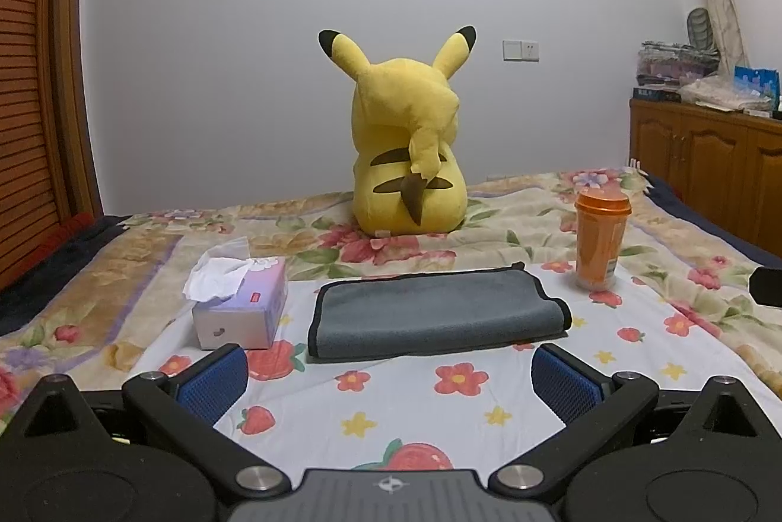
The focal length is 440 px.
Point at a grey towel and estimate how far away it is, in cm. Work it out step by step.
Pixel: (489, 307)
Edges: (311, 325), (561, 300)
Apparent size = sqrt((561 - 311)^2 + (325 - 300)^2) = 251 px
True size: about 29.9 cm
Depth = focal length * true size / apparent size = 440 * 29.9 / 251 = 52.4 cm
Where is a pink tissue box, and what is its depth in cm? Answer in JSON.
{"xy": [245, 318], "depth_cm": 47.4}
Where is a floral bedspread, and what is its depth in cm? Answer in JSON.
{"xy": [93, 331], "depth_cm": 51.9}
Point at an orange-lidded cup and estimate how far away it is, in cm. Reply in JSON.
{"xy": [604, 211], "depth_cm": 53.8}
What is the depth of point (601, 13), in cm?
170.4
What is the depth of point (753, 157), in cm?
113.2
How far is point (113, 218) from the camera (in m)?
0.95
